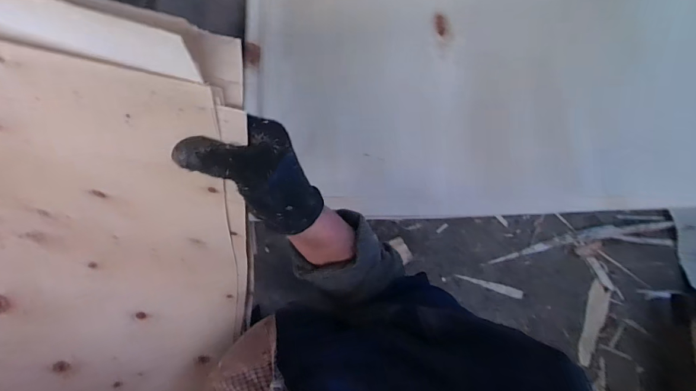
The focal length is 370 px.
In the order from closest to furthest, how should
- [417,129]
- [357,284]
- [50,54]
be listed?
[50,54]
[357,284]
[417,129]

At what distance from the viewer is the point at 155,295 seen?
49.2 centimetres

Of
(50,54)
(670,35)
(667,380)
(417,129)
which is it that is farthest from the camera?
(667,380)

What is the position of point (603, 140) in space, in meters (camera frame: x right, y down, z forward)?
(0.660, -0.142, 0.949)

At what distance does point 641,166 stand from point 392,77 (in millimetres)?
685

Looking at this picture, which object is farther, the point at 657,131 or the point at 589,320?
the point at 589,320

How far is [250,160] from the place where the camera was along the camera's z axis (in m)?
0.289

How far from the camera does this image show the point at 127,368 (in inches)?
19.00

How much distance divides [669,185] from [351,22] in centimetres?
77.6

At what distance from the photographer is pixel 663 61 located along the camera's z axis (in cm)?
77.9

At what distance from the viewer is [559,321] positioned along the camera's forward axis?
1.266 m

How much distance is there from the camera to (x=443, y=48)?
0.595 m

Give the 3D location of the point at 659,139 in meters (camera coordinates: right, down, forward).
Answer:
(0.686, -0.123, 0.808)

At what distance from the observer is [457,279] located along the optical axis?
1329 millimetres

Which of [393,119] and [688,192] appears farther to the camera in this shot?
[688,192]

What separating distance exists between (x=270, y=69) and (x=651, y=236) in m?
1.385

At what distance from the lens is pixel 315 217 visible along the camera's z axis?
1.084 feet

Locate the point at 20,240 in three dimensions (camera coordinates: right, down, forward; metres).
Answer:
(-0.389, 0.054, 0.436)

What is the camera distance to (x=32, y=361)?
0.450m

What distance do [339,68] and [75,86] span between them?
41.0 cm

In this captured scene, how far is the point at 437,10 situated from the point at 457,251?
0.932 meters

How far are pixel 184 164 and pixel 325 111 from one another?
0.342m

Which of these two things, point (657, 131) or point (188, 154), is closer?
point (188, 154)
